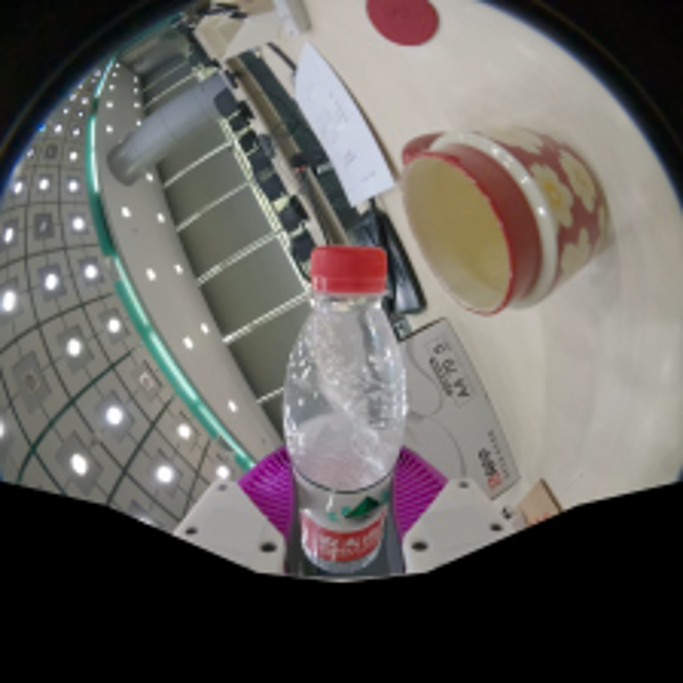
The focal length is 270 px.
lens-to-point at x=474, y=260 distance (m) = 0.1
closer to camera (the point at x=181, y=199 vs the point at x=440, y=224) = point at x=440, y=224
distance the point at x=440, y=224 to the point at x=211, y=214 (m) = 5.7
